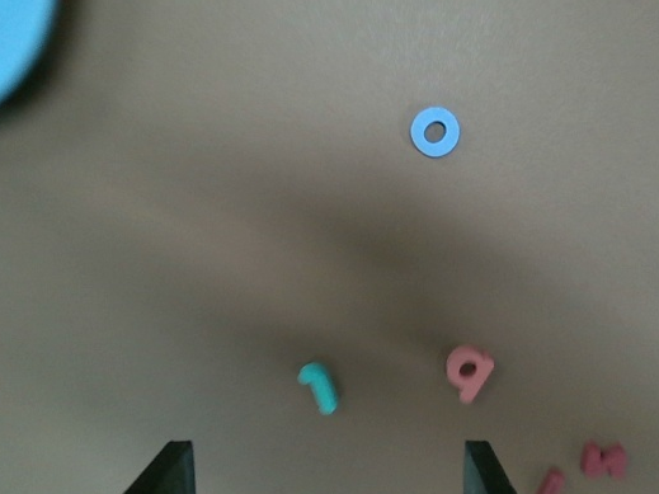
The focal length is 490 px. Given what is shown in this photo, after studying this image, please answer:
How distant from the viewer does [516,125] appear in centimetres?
25.4

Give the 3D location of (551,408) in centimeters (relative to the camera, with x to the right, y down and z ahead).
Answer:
(14.0, 10.1, 29.6)

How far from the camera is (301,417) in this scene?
31.8 cm

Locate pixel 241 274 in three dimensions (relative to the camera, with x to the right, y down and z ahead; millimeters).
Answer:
(-52, 17, 296)

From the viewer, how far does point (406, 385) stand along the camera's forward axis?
30.3 cm

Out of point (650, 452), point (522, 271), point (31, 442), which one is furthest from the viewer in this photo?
point (31, 442)

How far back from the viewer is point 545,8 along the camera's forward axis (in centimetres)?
23.8

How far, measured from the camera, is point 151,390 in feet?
1.070

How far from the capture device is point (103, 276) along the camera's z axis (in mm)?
307

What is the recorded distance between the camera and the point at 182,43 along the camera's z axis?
26.4 cm

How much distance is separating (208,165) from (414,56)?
0.125 metres

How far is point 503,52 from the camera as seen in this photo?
0.806 feet

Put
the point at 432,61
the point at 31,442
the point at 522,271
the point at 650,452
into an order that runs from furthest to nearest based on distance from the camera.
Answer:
the point at 31,442
the point at 650,452
the point at 522,271
the point at 432,61

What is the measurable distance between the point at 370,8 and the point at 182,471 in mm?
221

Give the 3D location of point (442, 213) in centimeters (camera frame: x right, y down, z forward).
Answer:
(6.3, -1.8, 27.1)

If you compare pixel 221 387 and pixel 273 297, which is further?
pixel 221 387

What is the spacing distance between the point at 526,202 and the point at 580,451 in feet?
0.558

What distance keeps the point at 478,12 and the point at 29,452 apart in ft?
1.318

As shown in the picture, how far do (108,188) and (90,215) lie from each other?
0.021 meters

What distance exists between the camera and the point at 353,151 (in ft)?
0.880

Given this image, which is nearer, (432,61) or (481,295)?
(432,61)

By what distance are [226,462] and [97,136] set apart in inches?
8.80

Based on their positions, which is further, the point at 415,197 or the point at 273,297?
the point at 273,297
